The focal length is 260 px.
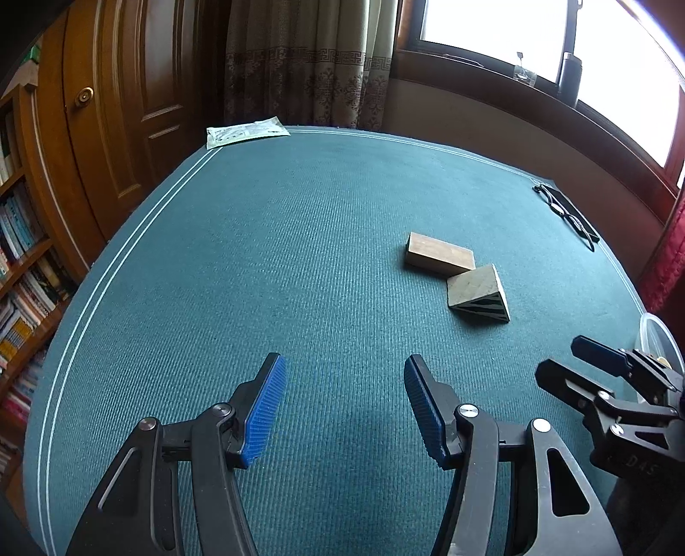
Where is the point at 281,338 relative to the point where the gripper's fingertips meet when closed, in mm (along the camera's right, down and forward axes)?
(-37, -5, 25)

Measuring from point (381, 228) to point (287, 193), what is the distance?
0.359ft

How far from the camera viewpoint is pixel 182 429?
0.222 feet

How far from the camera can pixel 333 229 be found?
0.755 feet

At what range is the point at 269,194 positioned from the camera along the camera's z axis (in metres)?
0.260

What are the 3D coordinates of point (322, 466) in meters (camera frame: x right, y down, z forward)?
(-0.010, 0.088, 0.110)

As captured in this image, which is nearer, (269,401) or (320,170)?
(269,401)

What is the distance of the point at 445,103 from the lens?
0.615 m

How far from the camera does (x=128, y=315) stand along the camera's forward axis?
5.84 inches

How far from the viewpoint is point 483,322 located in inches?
7.03

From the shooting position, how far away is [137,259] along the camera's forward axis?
18.4 cm

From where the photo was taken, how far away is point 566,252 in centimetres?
26.7

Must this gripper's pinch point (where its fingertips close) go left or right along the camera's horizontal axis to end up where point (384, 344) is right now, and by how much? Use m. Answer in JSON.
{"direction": "right", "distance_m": 0.026}

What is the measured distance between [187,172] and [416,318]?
1.127 ft

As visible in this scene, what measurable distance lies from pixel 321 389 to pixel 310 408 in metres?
0.013

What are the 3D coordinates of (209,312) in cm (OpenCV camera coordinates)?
(-8.9, 1.5, 16.1)

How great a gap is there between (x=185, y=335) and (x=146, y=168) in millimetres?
1005

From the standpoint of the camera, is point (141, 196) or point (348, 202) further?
point (141, 196)

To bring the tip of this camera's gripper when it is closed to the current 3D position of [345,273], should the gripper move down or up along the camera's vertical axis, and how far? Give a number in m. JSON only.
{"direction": "up", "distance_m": 0.047}

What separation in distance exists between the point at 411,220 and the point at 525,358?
0.169 metres

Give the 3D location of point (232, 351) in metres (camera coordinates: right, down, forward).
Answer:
(-0.066, 0.037, 0.145)

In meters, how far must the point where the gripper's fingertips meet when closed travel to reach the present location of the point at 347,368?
0.021

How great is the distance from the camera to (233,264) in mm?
191

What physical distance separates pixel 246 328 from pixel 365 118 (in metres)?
0.850

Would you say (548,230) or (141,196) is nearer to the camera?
(548,230)

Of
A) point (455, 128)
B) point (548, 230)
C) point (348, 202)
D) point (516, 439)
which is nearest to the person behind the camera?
point (516, 439)

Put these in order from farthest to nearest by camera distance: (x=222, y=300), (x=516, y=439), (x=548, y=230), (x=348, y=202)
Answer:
(x=548, y=230)
(x=348, y=202)
(x=222, y=300)
(x=516, y=439)
